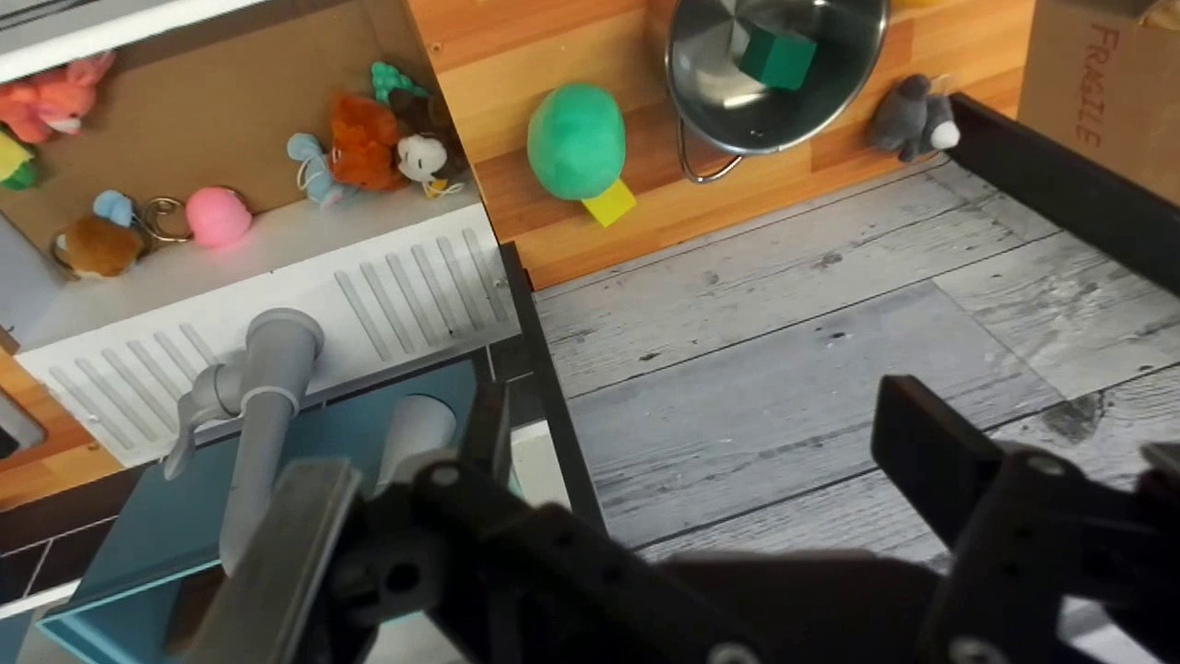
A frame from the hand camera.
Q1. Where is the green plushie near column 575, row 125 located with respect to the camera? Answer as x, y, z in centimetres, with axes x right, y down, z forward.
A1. (-0.8, -11.7, 37.9)

